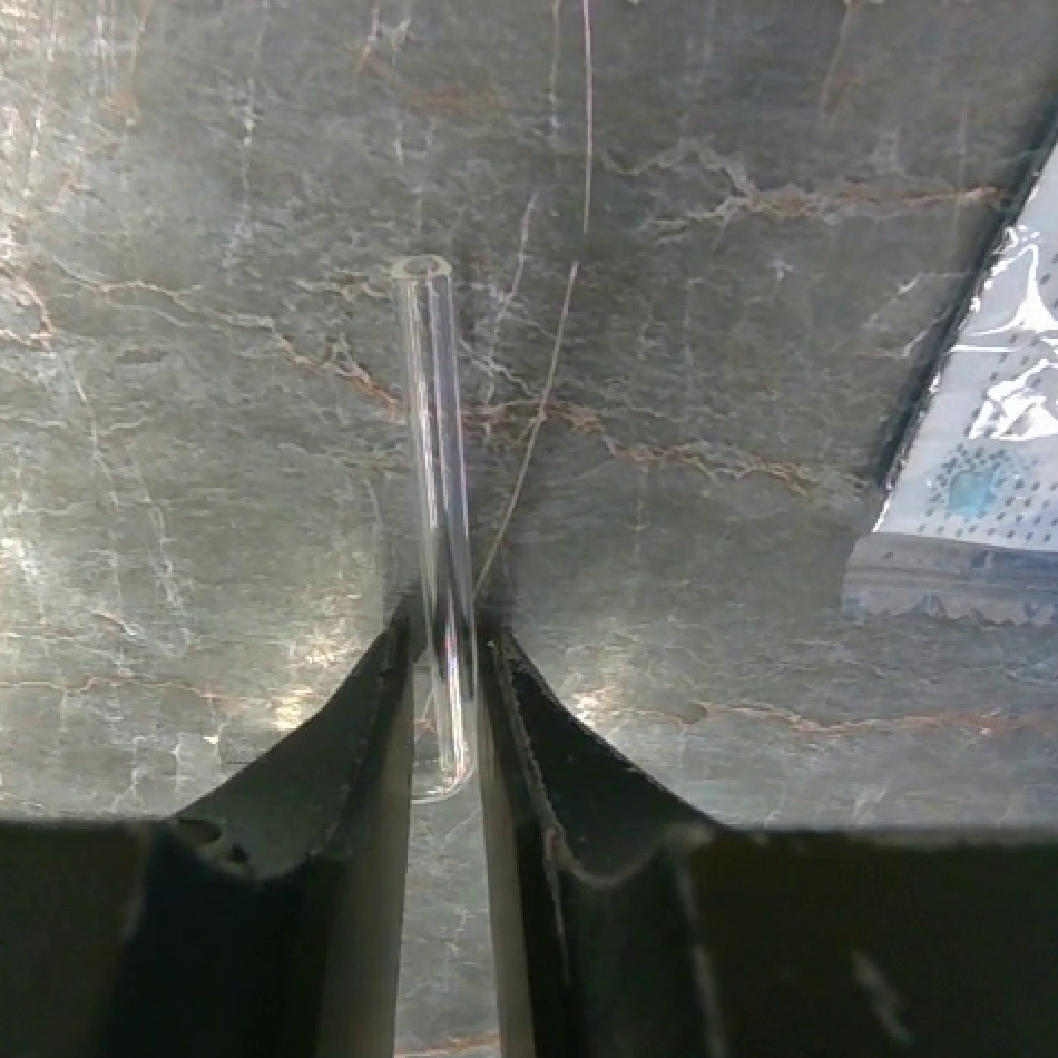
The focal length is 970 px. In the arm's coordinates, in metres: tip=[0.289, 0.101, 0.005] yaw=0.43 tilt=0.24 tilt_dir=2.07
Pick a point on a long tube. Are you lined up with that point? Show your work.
Long tube: pixel (422, 272)
Where the gripper would land: (443, 645)
Offset right in the picture ≈ -0.002 m
Offset up in the picture ≈ 0.060 m
Picture right, in the arm's axes = (cos(yaw), sin(yaw)) = (cos(0.43), sin(0.43)) = (0.909, 0.417)
Picture up, in the arm's axes = (-sin(yaw), cos(yaw)) = (-0.417, 0.909)
Move = offset right · picture right + offset up · picture up = -0.002 · (0.909, 0.417) + 0.060 · (-0.417, 0.909) = (-0.027, 0.054) m
Target = tip + move = (0.289, 0.101) + (-0.027, 0.054) = (0.262, 0.155) m
Length of the move = √((-0.027)² + 0.054²) = 0.060 m
Lined up (within 0.02 m)? 0.060 ≥ 0.02, so no
